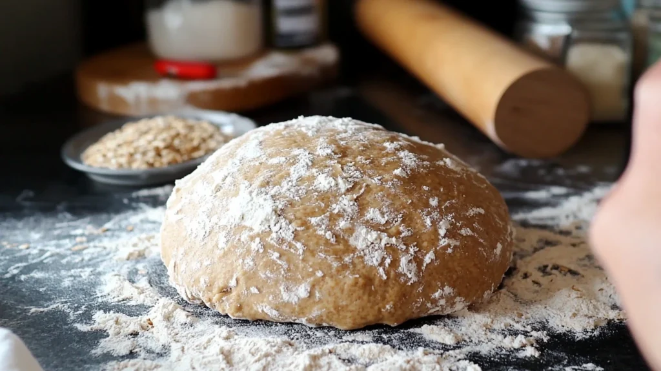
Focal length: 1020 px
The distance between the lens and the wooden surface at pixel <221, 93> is 98.6cm.
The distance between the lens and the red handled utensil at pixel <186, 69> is 99.9cm.
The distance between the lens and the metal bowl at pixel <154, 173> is 82.1cm.
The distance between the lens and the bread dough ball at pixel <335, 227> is 63.8cm.
